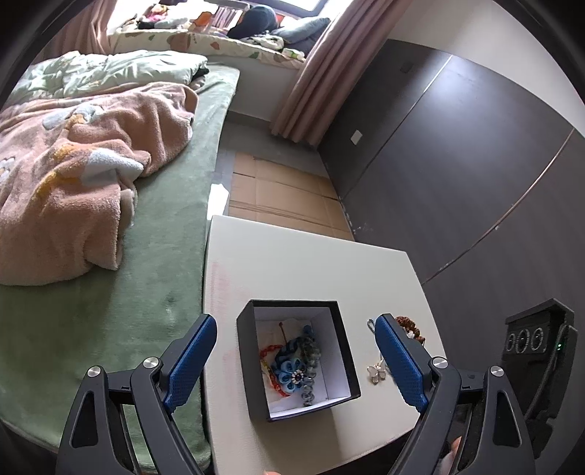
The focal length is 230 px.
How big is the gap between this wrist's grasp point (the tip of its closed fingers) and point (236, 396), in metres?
0.145

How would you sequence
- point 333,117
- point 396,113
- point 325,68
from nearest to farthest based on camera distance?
point 396,113
point 325,68
point 333,117

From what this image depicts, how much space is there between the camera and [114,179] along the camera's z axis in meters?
0.211

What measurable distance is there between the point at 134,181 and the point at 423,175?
1025 millimetres

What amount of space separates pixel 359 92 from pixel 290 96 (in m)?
0.523

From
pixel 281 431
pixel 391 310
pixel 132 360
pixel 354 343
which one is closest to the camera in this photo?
pixel 132 360

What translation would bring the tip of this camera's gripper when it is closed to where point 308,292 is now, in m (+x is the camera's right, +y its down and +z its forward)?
(0.020, 0.021, 0.190)

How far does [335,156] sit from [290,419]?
161.1 cm

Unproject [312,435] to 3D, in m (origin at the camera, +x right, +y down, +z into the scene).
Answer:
(0.020, 0.208, 0.195)

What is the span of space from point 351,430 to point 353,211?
3.934ft

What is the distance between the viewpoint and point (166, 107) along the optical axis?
321 millimetres

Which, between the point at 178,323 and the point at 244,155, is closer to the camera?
the point at 178,323

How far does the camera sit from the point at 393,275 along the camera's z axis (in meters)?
0.432

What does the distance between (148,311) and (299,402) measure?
197 millimetres

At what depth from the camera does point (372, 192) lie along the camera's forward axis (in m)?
1.143

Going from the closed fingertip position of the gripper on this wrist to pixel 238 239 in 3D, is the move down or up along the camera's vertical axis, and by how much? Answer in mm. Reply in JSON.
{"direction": "up", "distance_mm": 55}

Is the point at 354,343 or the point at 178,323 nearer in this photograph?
the point at 178,323

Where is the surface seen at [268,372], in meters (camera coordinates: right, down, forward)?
(-0.028, 0.128, 0.218)

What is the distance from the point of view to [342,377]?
21.9 cm

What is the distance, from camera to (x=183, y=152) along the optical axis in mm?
380

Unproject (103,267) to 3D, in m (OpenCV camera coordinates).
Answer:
(-0.218, 0.016, 0.188)

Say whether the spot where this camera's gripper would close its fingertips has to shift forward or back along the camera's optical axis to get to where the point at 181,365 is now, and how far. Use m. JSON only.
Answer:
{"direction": "back", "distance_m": 0.060}

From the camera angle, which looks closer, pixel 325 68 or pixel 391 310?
pixel 391 310

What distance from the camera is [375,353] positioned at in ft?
0.998

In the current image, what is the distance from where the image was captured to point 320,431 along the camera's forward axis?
0.659 ft

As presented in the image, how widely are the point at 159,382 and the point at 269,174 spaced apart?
4.315 ft

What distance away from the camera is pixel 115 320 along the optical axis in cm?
17.8
